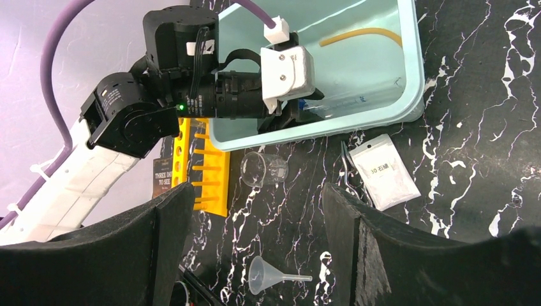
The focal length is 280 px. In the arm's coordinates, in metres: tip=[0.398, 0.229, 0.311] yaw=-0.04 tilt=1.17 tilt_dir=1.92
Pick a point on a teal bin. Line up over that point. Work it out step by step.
Teal bin: at (369, 70)
Where the gripper would land: (407, 192)
Gap right in the image ≈ -0.038 m
Gap up in the image ≈ 0.181 m
Image right, in the arm's axes = (cos(yaw), sin(yaw)) = (cos(-0.04), sin(-0.04)) = (0.999, -0.040)
Image up, in the arm's axes = (-sin(yaw), cos(yaw)) = (0.040, 0.999)
Move = gap right × image right + gap up × image up = -0.038 × (0.999, -0.040) + 0.181 × (0.040, 0.999) = (-0.031, 0.182) m
New position = tip + move = (0.398, 0.229) + (-0.031, 0.182) = (0.367, 0.411) m
Length of the move = √((-0.031)² + 0.182²) = 0.185 m
Lined up already (within 0.02 m)? 0.185 ≥ 0.02, so no
